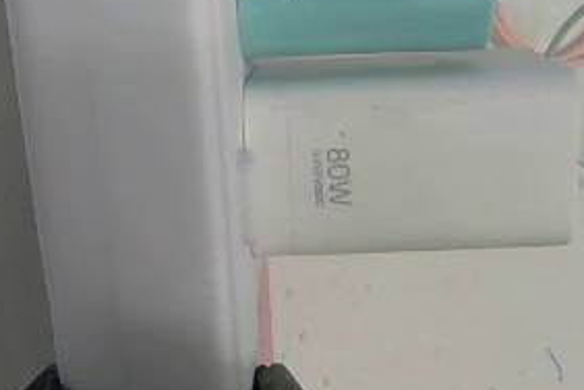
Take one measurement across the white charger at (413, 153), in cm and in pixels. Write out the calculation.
Actual size ≈ 3.2 cm
Edges: (409, 56), (417, 249)
Apparent size = sqrt((417 - 409)^2 + (249 - 56)^2) = 193 px
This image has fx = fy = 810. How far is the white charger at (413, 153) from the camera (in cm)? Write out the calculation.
Depth = focal length * actual size / apparent size = 810 * 3.2 / 193 = 13.4 cm
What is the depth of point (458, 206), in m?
0.13
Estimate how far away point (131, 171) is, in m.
0.11
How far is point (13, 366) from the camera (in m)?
0.18
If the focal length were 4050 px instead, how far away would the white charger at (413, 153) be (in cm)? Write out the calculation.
Depth = focal length * actual size / apparent size = 4050 * 3.2 / 193 = 67.2 cm
